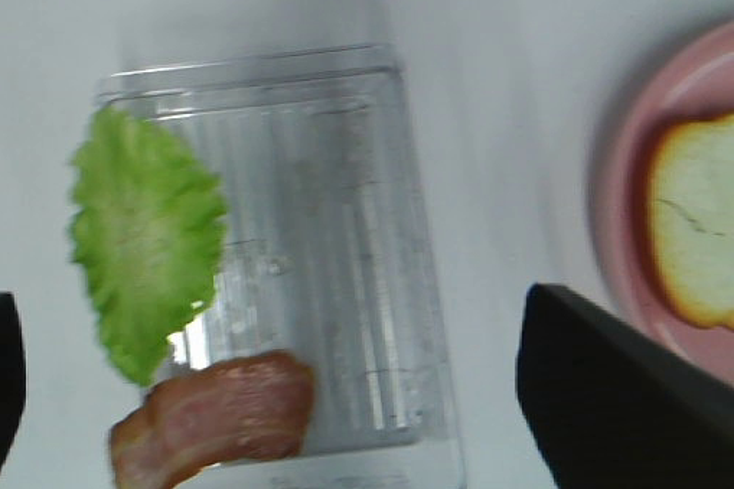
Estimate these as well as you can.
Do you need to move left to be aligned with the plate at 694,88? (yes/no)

no

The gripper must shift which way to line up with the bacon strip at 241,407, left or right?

I'd say left.

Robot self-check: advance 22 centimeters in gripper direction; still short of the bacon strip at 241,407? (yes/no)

no

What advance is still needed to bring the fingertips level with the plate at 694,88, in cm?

23.0 centimeters from the fingertips.

